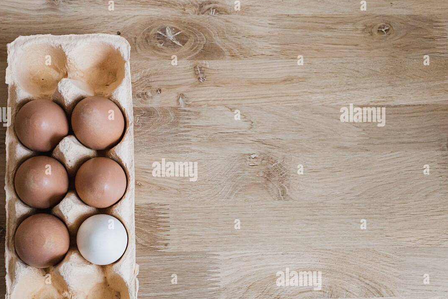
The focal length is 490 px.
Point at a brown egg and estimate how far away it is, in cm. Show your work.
Pixel: (98, 123)
Edge pixels: (78, 102), (116, 143)
Apparent size = √((116 − 78)² + (143 − 102)²) = 56 px
True size ≈ 4.6 cm
Depth = focal length × true size / apparent size = 490 × 4.6 / 56 = 40.2 cm
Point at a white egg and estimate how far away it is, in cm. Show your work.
Pixel: (101, 239)
Edge pixels: (76, 235), (127, 243)
Apparent size = √((127 − 76)² + (243 − 235)²) = 52 px
True size ≈ 4.1 cm
Depth = focal length × true size / apparent size = 490 × 4.1 / 52 = 38.6 cm
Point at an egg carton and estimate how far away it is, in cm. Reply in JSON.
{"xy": [74, 276], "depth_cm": 41.2}
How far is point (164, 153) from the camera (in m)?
0.464
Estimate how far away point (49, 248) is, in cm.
39.8
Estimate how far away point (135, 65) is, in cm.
47.2
